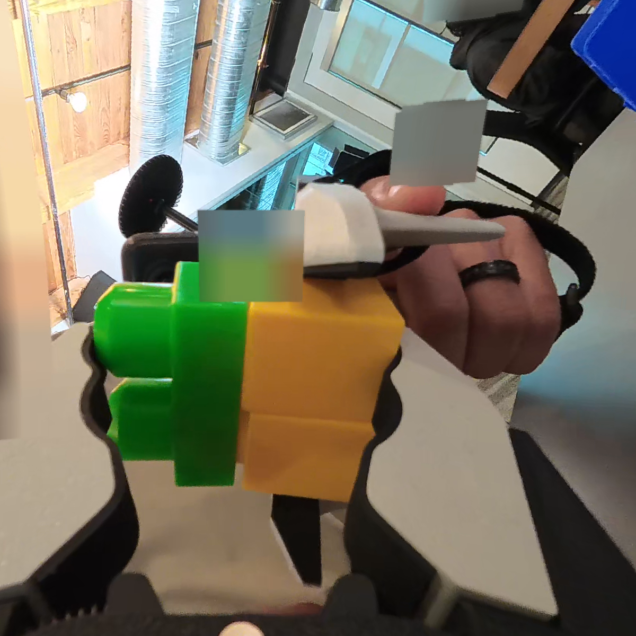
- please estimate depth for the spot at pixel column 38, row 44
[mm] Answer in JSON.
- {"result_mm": 2586}
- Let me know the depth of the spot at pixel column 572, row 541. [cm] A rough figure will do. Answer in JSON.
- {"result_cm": 7}
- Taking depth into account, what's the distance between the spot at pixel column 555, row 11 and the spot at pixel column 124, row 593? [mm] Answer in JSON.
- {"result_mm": 745}
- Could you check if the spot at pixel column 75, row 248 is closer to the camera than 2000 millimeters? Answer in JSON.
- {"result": false}
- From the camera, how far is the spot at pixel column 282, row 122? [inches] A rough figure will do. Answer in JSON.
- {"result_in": 189}
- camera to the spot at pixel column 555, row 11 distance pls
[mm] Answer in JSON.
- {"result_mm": 607}
